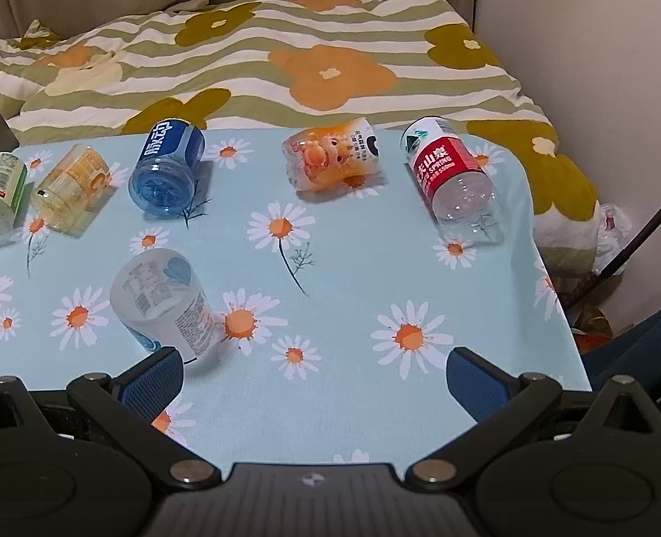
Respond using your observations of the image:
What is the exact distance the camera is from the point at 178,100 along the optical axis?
809 millimetres

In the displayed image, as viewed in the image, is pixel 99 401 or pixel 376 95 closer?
pixel 99 401

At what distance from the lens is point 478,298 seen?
0.335 meters

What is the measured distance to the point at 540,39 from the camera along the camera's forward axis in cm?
88.6

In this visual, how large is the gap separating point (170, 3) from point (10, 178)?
3.854 feet

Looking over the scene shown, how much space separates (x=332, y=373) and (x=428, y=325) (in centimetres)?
8.6

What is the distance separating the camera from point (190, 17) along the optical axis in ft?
3.634

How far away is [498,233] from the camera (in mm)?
375

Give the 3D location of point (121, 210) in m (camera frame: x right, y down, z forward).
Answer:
(-0.219, -0.060, 0.390)

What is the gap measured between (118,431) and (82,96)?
1079 millimetres

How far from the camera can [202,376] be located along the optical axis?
29.3cm

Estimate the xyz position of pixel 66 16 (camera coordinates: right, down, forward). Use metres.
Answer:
(-1.057, -1.021, 1.179)

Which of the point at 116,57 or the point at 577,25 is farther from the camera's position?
the point at 116,57

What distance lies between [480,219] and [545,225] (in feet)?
0.719

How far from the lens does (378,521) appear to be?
0.048 meters

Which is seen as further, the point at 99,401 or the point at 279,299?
the point at 279,299

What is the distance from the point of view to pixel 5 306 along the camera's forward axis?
0.318 meters
